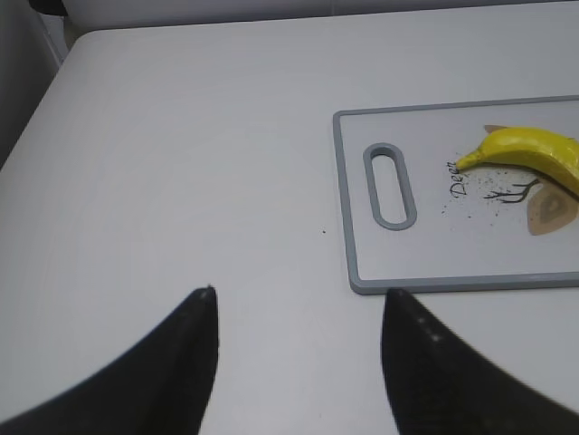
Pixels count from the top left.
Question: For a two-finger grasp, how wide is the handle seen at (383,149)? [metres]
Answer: The width of the handle seen at (383,149) is 0.042 m.

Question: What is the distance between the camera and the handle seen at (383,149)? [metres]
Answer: The handle seen at (383,149) lies at roughly 0.466 m from the camera.

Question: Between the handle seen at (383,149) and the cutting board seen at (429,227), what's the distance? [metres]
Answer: The distance of the handle seen at (383,149) from the cutting board seen at (429,227) is about 0.106 m.

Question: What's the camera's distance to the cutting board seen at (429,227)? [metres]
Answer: Judging by eye, the cutting board seen at (429,227) is 0.400 m from the camera.

